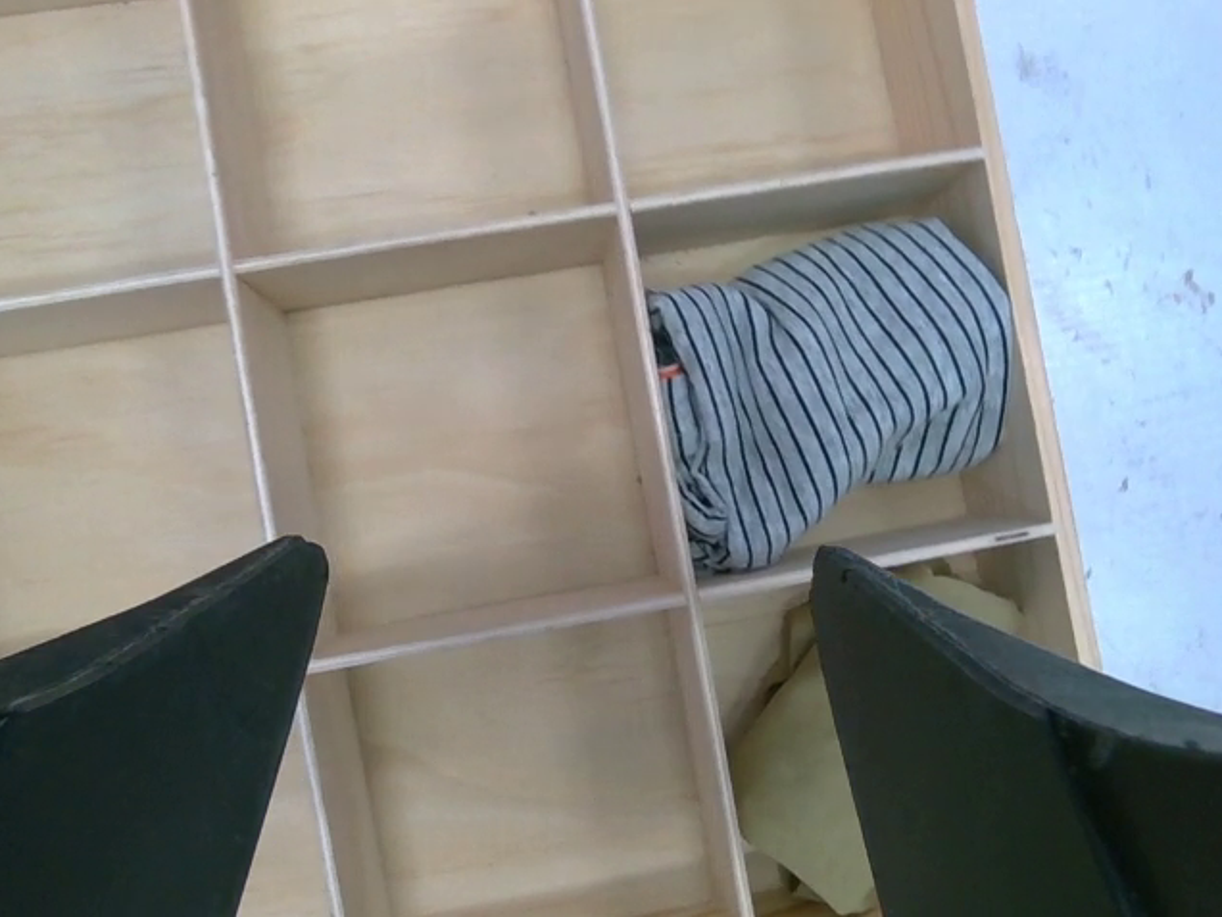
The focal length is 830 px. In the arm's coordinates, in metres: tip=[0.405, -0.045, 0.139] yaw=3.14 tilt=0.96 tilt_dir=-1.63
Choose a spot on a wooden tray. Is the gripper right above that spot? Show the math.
Wooden tray: pixel (231, 245)
Where the gripper would land: (549, 545)
Error right in the image ≈ -0.089 m
Error up in the image ≈ 0.082 m
Image right, in the arm's axes = (cos(yaw), sin(yaw)) = (cos(3.14), sin(3.14)) = (-1.000, 0.002)
Image up, in the arm's axes = (-sin(yaw), cos(yaw)) = (-0.002, -1.000)
Move = error right · image right + error up · image up = -0.089 · (-1.000, 0.002) + 0.082 · (-0.002, -1.000) = (0.089, -0.082) m
New position = tip + move = (0.405, -0.045) + (0.089, -0.082) = (0.494, -0.127) m
Distance to move = √(0.089² + (-0.082)²) = 0.121 m
Lined up (within 0.02 m)? 0.121 ≥ 0.02, so no
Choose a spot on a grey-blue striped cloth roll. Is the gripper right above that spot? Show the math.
Grey-blue striped cloth roll: pixel (830, 358)
Where the gripper would land: (549, 545)
Error right in the image ≈ 0.079 m
Error up in the image ≈ 0.054 m
Image right, in the arm's axes = (cos(yaw), sin(yaw)) = (cos(3.14), sin(3.14)) = (-1.000, 0.002)
Image up, in the arm's axes = (-sin(yaw), cos(yaw)) = (-0.002, -1.000)
Move = error right · image right + error up · image up = 0.079 · (-1.000, 0.002) + 0.054 · (-0.002, -1.000) = (-0.079, -0.054) m
New position = tip + move = (0.405, -0.045) + (-0.079, -0.054) = (0.326, -0.099) m
Distance to move = √((-0.079)² + (-0.054)²) = 0.096 m
Lined up (within 0.02 m)? 0.096 ≥ 0.02, so no
